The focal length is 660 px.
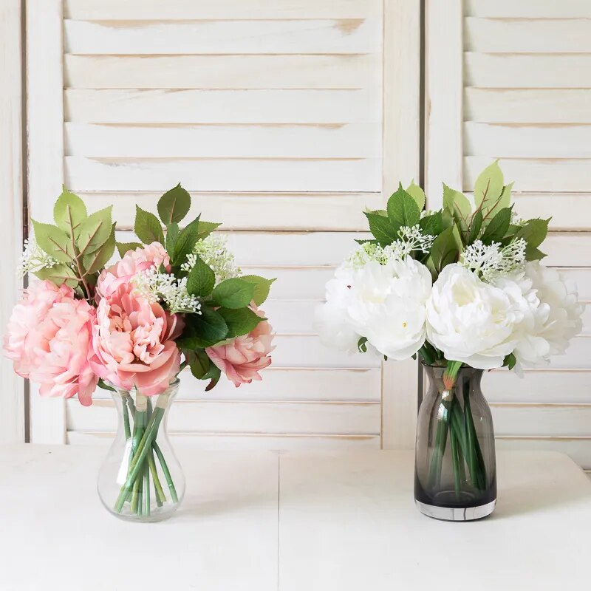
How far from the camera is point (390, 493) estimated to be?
0.96 meters

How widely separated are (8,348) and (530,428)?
88cm

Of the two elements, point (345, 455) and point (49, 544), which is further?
point (345, 455)

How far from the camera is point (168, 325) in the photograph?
775mm

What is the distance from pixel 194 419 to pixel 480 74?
2.59 ft

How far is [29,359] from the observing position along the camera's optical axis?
2.57 feet

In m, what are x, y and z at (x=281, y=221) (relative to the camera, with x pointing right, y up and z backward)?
(-0.03, 0.13, -1.17)

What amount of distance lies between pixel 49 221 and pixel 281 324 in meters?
0.45

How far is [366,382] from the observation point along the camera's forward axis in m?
1.19

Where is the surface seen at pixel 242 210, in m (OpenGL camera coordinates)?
(-0.09, 0.15, -1.17)

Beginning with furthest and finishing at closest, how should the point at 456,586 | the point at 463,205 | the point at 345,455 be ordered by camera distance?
the point at 345,455 → the point at 463,205 → the point at 456,586

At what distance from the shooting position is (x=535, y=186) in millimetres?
1164

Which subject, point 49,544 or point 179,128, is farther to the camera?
point 179,128

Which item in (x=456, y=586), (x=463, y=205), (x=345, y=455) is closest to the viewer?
(x=456, y=586)

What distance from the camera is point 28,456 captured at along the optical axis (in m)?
1.10

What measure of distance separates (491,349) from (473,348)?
27 millimetres

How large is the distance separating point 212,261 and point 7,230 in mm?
555

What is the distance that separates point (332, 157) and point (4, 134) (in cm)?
58

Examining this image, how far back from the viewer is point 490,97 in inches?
45.3

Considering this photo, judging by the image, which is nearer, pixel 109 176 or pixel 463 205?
pixel 463 205

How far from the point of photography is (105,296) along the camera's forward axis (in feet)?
2.58

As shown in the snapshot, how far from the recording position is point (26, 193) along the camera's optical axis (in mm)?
1188

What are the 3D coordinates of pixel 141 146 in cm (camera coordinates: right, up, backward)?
(-27, 26, -117)
